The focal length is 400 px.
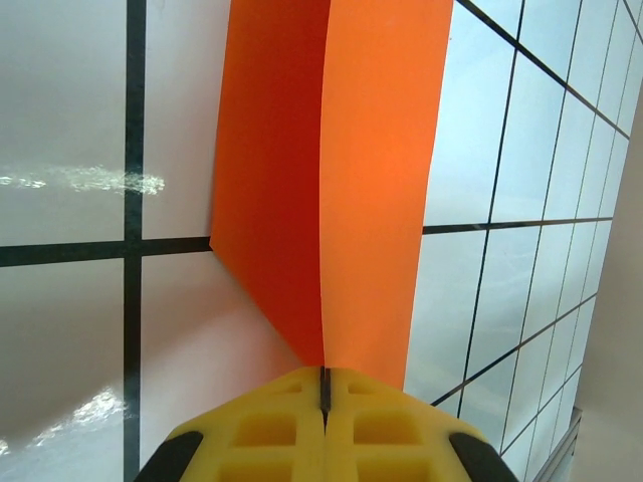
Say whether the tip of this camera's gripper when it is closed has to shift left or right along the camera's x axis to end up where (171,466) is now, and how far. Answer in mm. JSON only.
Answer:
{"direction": "left", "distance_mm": 22}

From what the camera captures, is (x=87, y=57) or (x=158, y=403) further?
(x=158, y=403)

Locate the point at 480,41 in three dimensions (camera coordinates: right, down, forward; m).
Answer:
(0.076, -0.095, 0.186)

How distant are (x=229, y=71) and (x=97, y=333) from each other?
0.069 meters

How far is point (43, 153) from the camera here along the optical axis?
0.076 metres

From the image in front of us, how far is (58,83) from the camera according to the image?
0.248ft

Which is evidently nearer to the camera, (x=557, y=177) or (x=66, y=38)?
(x=66, y=38)

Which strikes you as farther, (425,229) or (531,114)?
(531,114)

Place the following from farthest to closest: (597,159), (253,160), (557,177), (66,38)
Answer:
(597,159), (557,177), (253,160), (66,38)

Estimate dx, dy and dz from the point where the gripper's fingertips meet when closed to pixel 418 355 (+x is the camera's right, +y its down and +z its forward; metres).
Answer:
(0.048, 0.022, 0.105)

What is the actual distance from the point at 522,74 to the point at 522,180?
0.065m

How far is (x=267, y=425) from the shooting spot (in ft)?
0.230

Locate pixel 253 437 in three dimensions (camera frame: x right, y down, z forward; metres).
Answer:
(-0.012, 0.035, 0.070)

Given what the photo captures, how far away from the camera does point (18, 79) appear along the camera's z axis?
0.071m

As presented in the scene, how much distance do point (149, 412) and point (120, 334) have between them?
0.078 ft

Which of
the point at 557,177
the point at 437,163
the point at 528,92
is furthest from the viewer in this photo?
the point at 557,177

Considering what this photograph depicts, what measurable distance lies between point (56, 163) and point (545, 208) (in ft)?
1.034

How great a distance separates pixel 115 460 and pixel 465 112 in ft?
0.622

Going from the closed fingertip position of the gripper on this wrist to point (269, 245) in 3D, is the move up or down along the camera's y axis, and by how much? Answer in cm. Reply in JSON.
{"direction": "up", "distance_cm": 3.4}

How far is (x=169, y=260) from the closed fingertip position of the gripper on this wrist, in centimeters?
4.9

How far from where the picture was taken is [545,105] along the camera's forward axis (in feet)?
0.859

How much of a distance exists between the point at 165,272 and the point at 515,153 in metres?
0.222

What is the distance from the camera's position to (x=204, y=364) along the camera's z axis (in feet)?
0.362

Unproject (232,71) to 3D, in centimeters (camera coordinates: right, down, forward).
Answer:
(-2.1, -4.2, 9.7)

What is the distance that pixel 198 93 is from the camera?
0.095 metres

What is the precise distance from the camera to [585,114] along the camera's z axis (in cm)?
33.4

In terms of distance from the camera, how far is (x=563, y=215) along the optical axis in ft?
1.113
